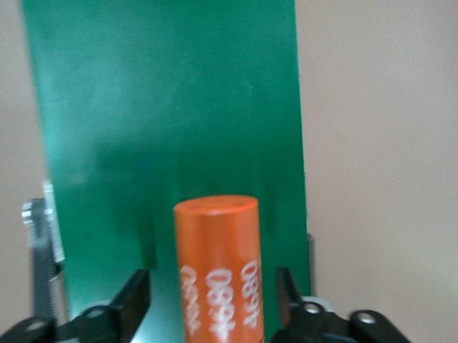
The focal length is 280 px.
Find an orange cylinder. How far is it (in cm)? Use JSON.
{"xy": [216, 268], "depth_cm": 12.5}
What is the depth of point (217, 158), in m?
0.167
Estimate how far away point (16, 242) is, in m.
0.210
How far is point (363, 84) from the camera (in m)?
0.265
